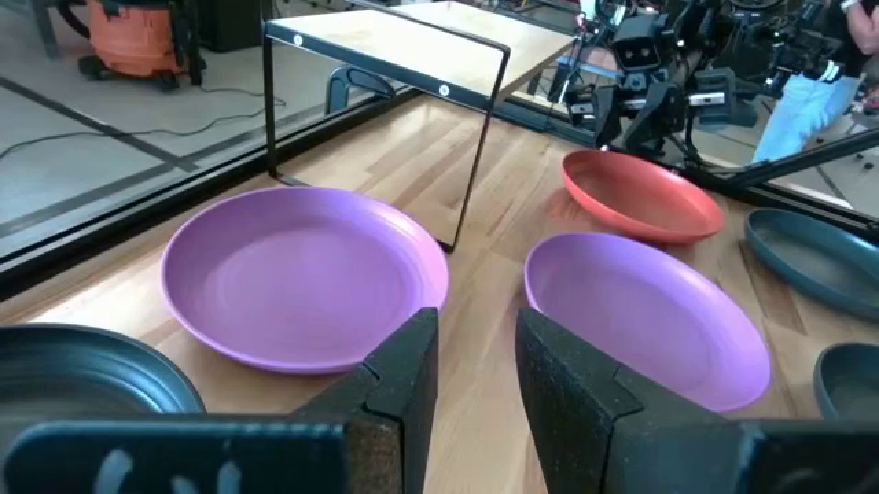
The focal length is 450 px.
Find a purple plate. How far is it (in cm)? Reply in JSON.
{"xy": [304, 268], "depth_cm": 34.6}
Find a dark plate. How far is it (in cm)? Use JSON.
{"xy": [826, 260], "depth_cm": 55.6}
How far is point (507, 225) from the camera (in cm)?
46.6
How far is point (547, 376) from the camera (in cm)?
8.2
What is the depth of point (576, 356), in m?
0.078
